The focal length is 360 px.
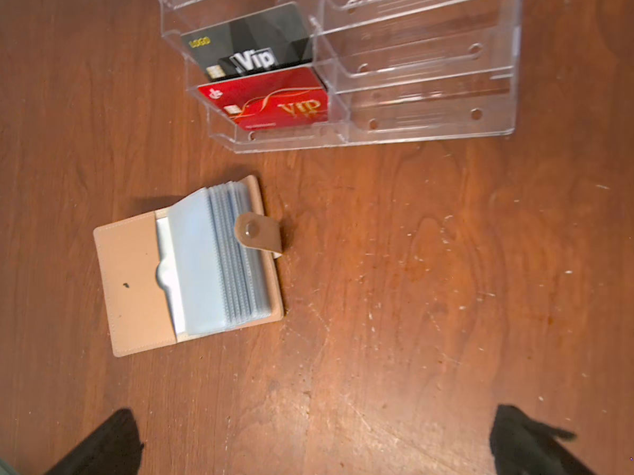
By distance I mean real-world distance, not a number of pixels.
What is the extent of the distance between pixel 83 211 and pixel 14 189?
159 millimetres

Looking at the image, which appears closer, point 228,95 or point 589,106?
point 589,106

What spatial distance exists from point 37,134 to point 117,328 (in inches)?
11.68

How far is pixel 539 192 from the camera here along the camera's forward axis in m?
0.188

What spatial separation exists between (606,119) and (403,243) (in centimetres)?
11.7

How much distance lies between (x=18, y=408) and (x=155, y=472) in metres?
0.244

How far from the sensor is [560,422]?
0.185 metres

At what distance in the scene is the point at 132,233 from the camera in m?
0.298

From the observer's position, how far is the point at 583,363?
181 millimetres

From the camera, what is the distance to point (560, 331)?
185 millimetres

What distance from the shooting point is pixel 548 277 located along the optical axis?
187 millimetres

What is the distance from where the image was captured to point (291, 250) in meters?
0.261

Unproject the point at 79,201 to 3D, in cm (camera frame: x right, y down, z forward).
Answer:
(-26.0, -3.7, 39.3)

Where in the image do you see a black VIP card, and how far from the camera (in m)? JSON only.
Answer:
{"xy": [256, 44], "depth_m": 0.204}

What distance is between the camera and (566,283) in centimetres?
18.4

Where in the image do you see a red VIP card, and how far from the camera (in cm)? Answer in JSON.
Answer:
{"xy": [272, 100], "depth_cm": 23.1}

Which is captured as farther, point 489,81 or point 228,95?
point 228,95

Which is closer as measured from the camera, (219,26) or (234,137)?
(219,26)

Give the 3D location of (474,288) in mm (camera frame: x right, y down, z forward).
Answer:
(90, 27, 204)
